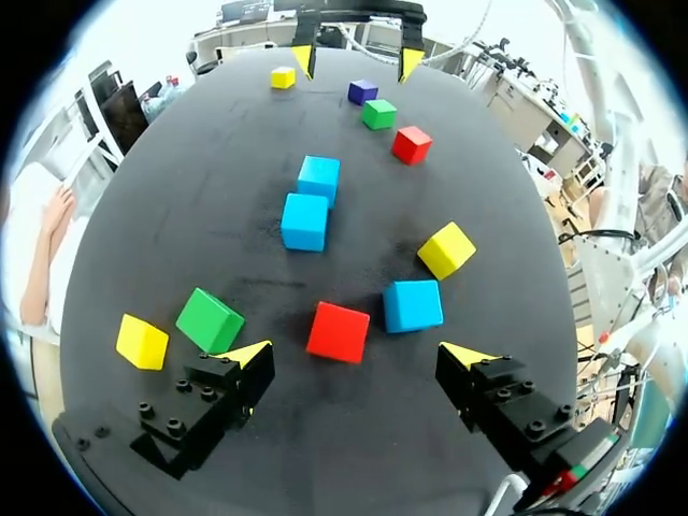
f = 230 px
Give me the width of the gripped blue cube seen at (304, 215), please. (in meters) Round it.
~0.03 meters
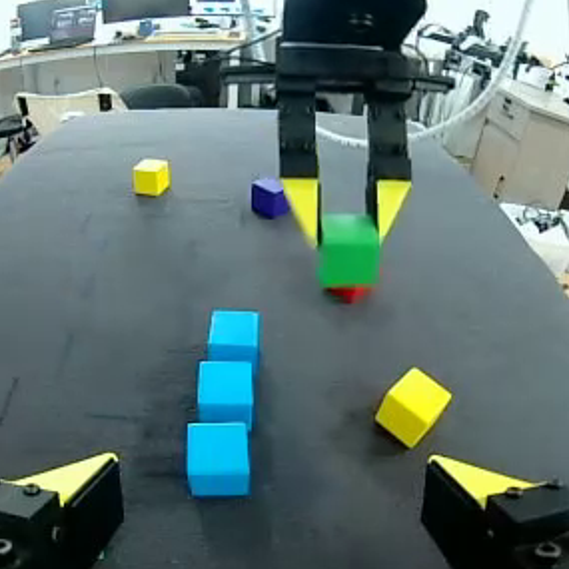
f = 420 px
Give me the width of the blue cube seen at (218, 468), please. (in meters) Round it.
~0.03 meters
